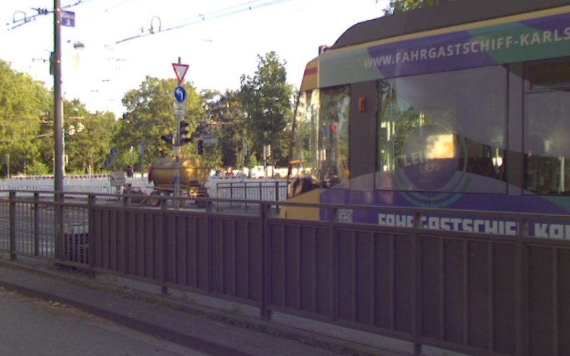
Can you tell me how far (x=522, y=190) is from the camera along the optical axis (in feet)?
22.2

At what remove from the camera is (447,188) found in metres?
7.33

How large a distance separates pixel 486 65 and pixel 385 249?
310 cm

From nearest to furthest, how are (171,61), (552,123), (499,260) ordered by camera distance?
(499,260) → (552,123) → (171,61)

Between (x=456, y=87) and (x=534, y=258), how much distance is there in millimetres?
3587

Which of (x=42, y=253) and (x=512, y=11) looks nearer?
(x=512, y=11)

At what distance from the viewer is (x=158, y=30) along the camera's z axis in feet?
61.0

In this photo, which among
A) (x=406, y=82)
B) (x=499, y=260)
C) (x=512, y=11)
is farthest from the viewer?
(x=406, y=82)

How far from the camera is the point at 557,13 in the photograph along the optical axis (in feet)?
21.5

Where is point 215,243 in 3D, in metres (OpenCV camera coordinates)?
(-0.62, 0.56, 5.93)

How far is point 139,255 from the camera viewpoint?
6750 millimetres

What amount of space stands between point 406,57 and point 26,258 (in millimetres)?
5596

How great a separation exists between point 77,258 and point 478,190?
177 inches

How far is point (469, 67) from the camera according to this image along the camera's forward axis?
7.23 meters

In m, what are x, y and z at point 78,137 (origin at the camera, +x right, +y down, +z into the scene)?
(-23.97, -4.50, 76.08)

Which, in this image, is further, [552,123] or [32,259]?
[32,259]

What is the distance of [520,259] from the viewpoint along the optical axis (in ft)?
13.3

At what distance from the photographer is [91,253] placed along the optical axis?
748cm

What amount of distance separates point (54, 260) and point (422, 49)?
4.90 m

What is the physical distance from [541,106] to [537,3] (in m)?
1.01

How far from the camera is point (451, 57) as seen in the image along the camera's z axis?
727 cm

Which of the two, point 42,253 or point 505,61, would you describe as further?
point 42,253

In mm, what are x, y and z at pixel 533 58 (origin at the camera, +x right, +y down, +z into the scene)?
(2335, -1108, 6707)
